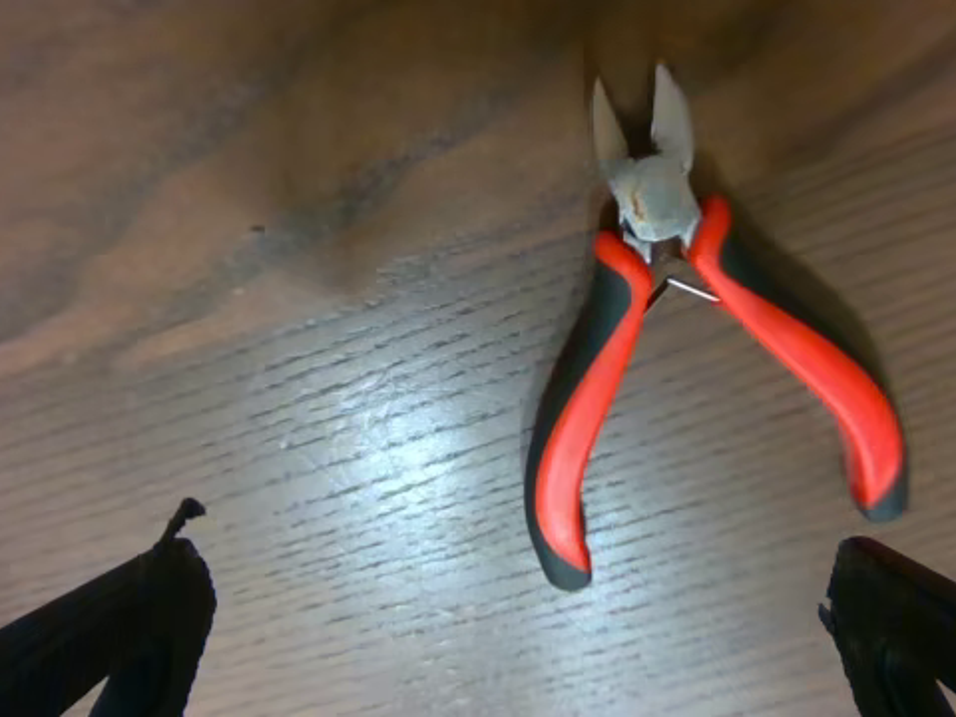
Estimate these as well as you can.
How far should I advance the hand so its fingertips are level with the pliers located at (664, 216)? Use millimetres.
42 millimetres
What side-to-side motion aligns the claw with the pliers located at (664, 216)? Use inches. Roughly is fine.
right: 1 inch
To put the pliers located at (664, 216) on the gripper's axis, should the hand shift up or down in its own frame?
up
